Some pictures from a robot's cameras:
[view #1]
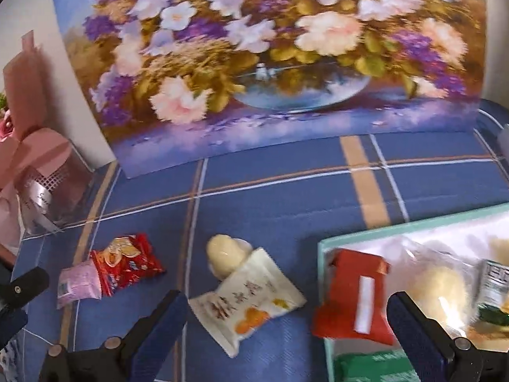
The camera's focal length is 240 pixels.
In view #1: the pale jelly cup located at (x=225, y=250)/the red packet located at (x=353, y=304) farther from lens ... The pale jelly cup.
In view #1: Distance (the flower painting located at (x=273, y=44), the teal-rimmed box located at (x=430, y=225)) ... 252 mm.
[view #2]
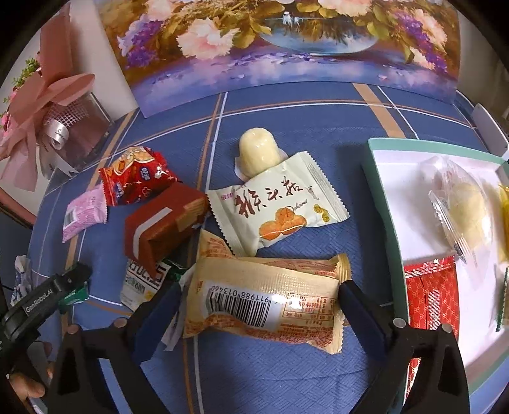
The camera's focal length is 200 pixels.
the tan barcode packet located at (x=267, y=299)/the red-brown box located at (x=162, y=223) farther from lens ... The red-brown box.
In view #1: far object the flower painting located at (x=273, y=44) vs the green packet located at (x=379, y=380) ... The flower painting.
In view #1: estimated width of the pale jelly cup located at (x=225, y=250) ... 37 mm.
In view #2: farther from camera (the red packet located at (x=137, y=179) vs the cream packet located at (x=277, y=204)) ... The red packet.
